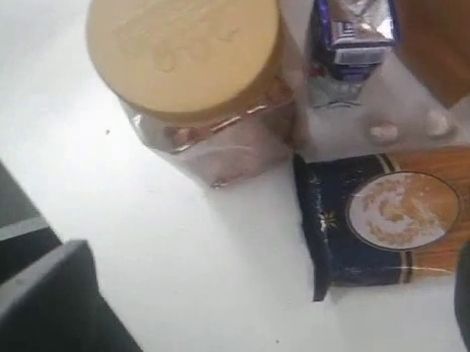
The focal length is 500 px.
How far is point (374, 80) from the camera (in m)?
0.39
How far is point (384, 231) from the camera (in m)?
0.34
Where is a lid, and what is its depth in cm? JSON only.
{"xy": [184, 25], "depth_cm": 23.1}
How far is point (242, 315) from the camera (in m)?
0.35
